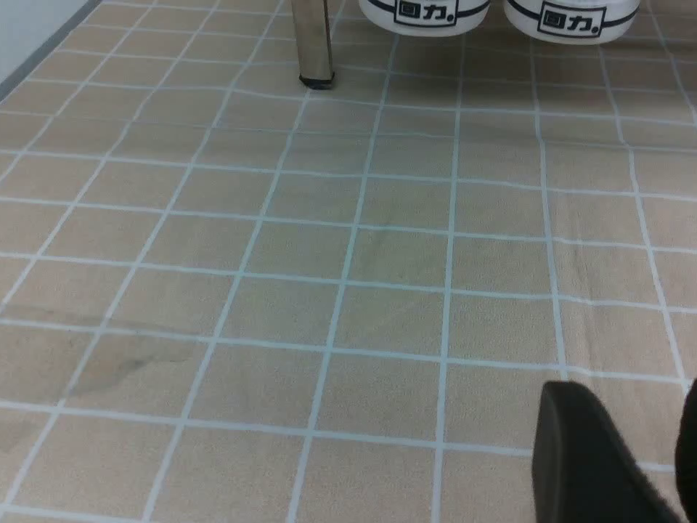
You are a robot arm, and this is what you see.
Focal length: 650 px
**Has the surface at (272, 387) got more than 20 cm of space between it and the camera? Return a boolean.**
True

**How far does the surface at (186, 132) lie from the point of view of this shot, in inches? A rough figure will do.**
15 in.

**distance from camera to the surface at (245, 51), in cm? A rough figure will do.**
46 cm.

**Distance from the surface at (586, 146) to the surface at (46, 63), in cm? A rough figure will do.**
36 cm.

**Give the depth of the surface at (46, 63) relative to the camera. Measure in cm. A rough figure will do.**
46 cm.

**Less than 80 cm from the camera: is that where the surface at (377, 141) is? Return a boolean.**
True

